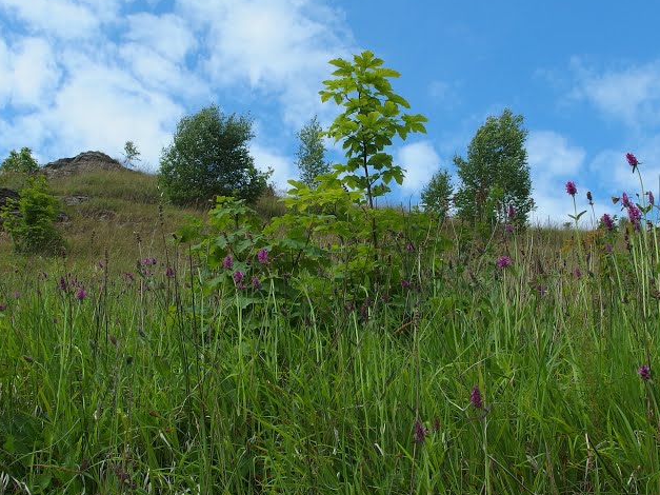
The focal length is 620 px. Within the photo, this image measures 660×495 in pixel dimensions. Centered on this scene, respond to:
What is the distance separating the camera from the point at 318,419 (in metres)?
2.52

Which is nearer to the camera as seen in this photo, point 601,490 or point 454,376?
point 601,490

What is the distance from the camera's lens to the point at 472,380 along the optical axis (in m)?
2.72

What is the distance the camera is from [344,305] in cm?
336

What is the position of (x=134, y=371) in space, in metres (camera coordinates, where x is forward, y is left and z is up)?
(2.66, 0.82, -0.52)

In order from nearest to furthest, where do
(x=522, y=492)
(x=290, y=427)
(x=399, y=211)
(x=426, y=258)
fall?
(x=522, y=492) < (x=290, y=427) < (x=426, y=258) < (x=399, y=211)

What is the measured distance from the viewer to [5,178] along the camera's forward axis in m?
32.3

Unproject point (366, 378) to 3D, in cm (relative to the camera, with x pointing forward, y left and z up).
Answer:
(269, -16, -57)

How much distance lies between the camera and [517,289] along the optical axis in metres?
3.40

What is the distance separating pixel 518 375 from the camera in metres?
2.81

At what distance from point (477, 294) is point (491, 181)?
26.3m

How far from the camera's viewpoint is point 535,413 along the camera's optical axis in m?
2.28

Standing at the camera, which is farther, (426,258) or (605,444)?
(426,258)

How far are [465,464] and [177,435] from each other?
1.31 m

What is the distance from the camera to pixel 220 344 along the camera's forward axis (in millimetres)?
3354

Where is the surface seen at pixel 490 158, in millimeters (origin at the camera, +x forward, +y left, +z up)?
(33342, -8681, 4810)

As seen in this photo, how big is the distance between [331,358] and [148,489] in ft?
3.34

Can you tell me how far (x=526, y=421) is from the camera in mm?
2368

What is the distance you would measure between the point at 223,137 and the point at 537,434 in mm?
32997

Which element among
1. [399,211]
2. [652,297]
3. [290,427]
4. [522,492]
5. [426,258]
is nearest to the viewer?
[522,492]

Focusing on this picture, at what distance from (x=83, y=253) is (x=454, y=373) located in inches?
728

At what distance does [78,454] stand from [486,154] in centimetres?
3292

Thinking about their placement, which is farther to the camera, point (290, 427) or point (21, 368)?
point (21, 368)
